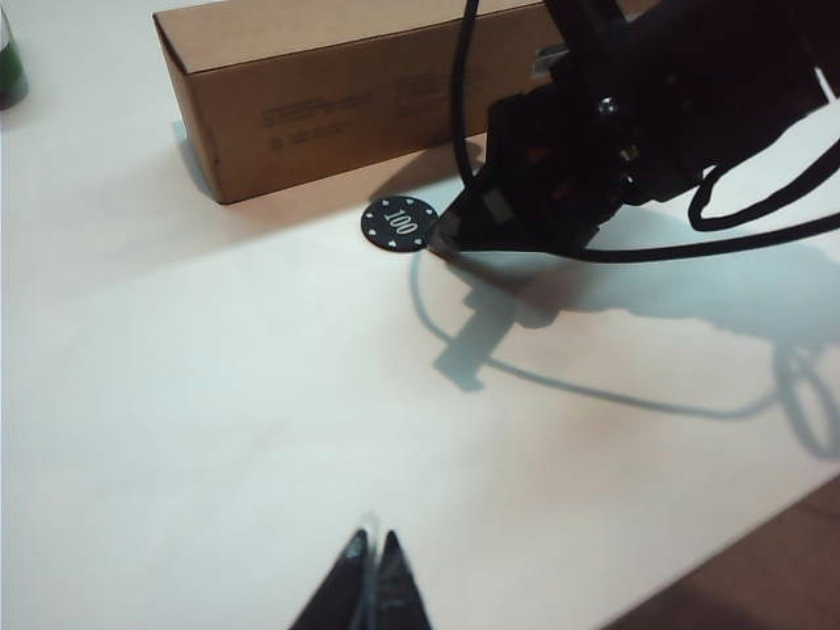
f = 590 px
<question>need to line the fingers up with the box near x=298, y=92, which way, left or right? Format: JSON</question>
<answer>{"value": "left"}</answer>
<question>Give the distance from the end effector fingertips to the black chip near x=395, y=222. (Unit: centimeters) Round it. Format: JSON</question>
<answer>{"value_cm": 21}</answer>
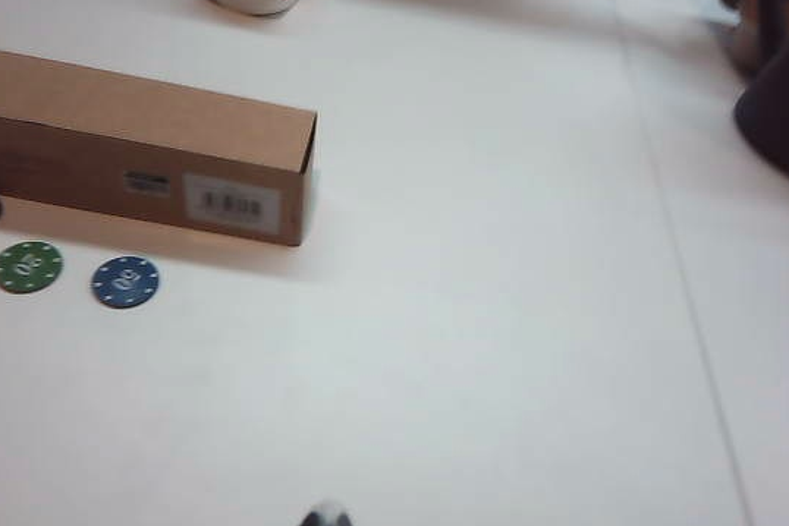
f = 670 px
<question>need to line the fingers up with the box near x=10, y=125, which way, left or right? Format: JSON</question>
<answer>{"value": "left"}</answer>
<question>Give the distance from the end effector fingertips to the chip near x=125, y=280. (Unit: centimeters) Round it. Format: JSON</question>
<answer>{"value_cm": 35}</answer>
